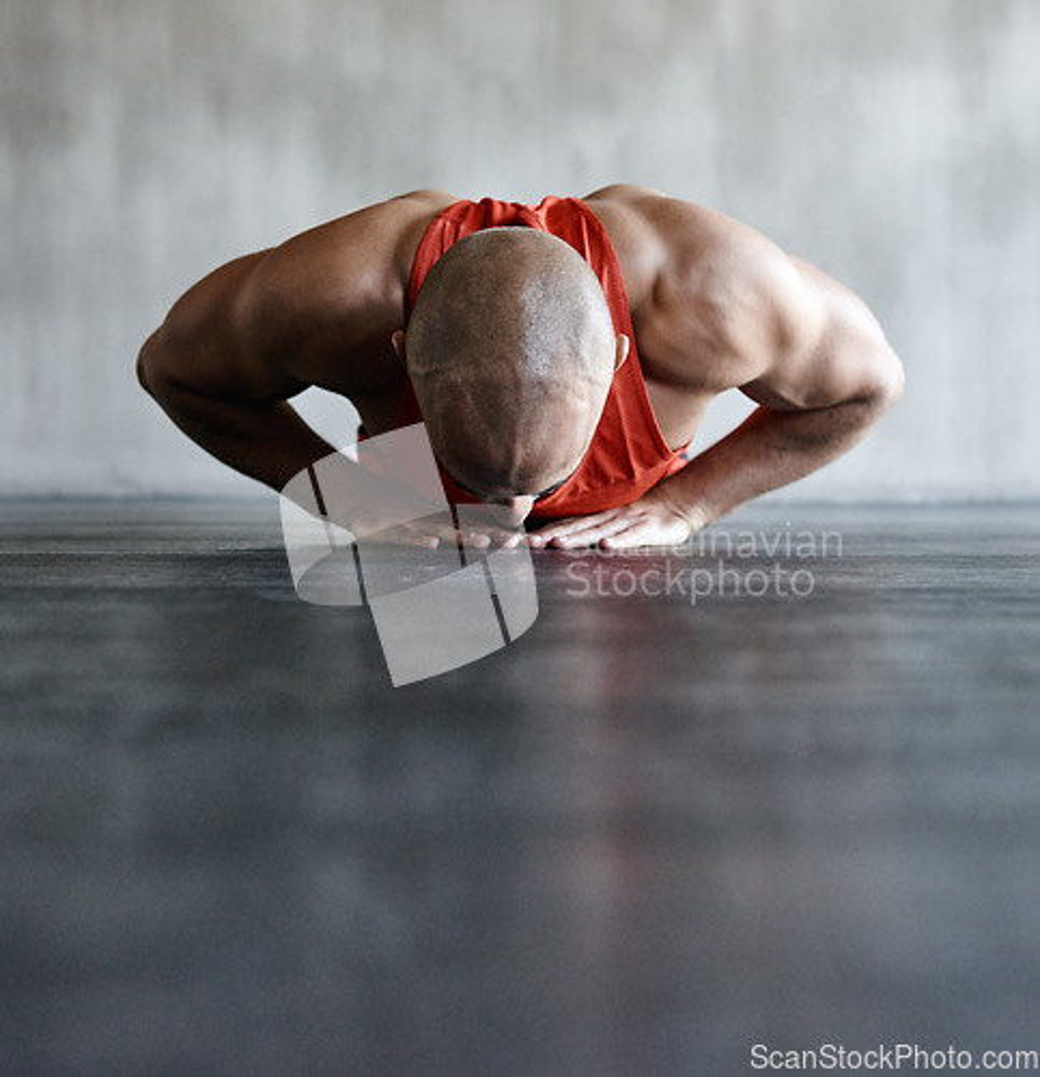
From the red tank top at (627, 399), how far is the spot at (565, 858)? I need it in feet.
It's about 3.2 ft.

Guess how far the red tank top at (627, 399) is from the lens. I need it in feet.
Approximately 6.0 ft.

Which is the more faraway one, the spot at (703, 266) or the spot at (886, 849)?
The spot at (703, 266) is the more distant one.

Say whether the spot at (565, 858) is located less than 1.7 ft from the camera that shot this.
No.

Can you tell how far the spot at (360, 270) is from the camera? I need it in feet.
Maybe 5.7 ft.

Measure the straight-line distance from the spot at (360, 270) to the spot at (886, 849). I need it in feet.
Roughly 3.2 ft.

